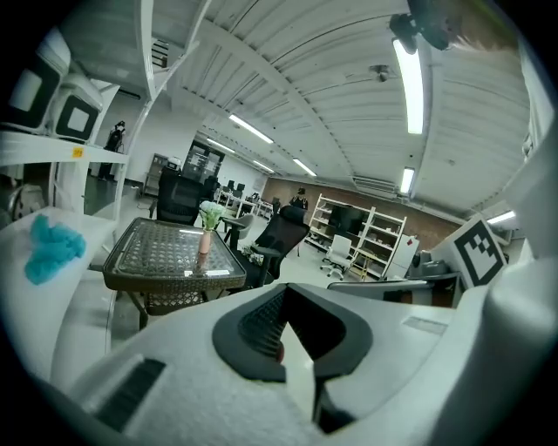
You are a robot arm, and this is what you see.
Let me know the depth of pixel <268, 192>. Use feet.
19
Looking at this photo, what's the depth of pixel <371, 130>, in feet?
6
What's the z-distance of pixel <311, 160> from the camera, in feet?
14
Checking: how far is pixel <268, 121> from my camera right now, in feet?
9
Depth reading at pixel <377, 153>, in feet?
8
Quick one: depth of pixel <272, 181>, in feet?
19
How far from the camera would you say pixel <310, 252> is, in feet?
12
how far between pixel <310, 252> and pixel <268, 121>
Use feet.
12
